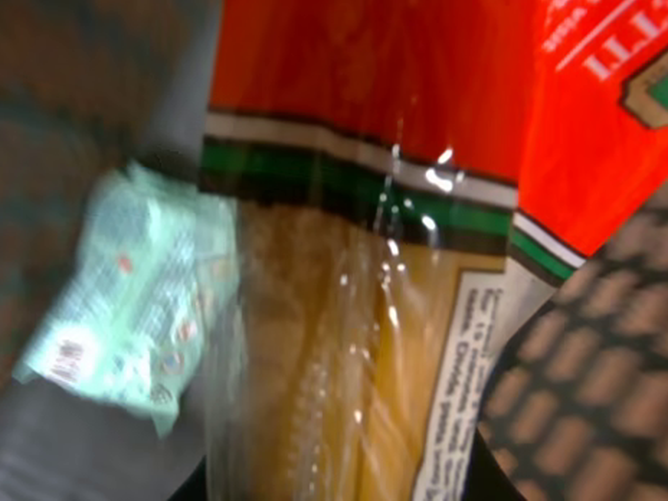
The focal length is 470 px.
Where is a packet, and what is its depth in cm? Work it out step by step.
Position in the image: (118, 344)
Edges: (93, 399), (189, 186)
Size in pixels = sqrt((189 - 93)^2 + (399 - 186)^2) = 234 px
Real size: about 12.1 cm
Distance from the camera = focal length * real size / size in pixels = 470 * 12.1 / 234 = 24.3 cm
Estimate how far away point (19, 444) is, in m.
0.258
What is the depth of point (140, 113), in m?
0.227
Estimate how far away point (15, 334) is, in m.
0.222
